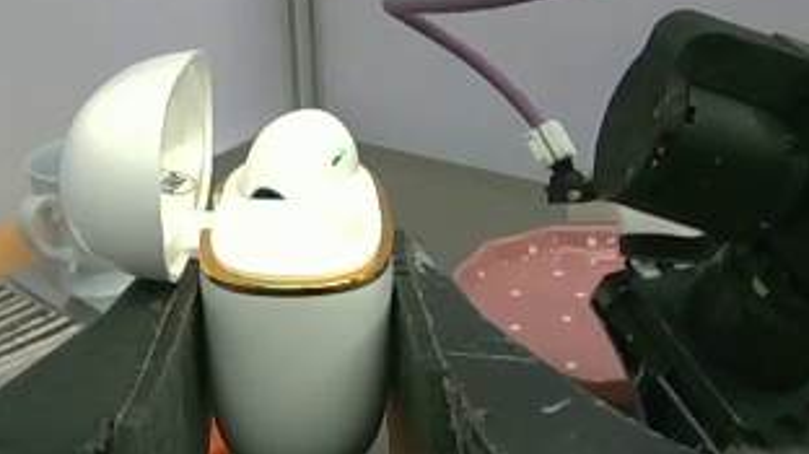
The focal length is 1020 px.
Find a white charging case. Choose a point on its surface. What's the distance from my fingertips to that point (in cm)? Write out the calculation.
Where the fingertips would meet: at (299, 259), depth ~ 14.9 cm
White charging case: at (294, 271), depth ~ 10.9 cm
Forward = object depth - fingertip depth = 10.9 - 14.9 = -4.0 cm
Right of the fingertips ~ -0.1 cm
Down from the fingertips ~ -0.4 cm
Distance = sqrt(forward**2 + right**2 + down**2) = sqrt((-4.0)**2 + (-0.1)**2 + (-0.4)**2) = 4.0 cm
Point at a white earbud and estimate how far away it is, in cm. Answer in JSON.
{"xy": [307, 151], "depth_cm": 12.8}
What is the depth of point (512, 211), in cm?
80.7
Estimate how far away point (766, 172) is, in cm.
32.9
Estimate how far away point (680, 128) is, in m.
0.322
